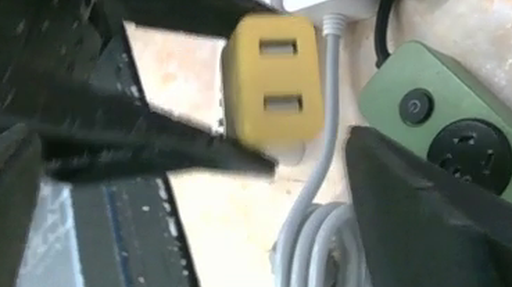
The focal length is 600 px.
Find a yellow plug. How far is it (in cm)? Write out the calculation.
Pixel: (272, 92)
Edge pixels: (264, 14), (277, 144)
Apparent size = sqrt((277 - 264)^2 + (144 - 14)^2) = 131 px
Physical size: about 4.1 cm
Depth = focal length * physical size / apparent size = 600 * 4.1 / 131 = 18.8 cm
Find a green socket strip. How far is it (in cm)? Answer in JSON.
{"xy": [428, 104], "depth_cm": 26.2}
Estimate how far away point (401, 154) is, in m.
0.120
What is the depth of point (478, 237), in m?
0.080
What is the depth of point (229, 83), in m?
0.194
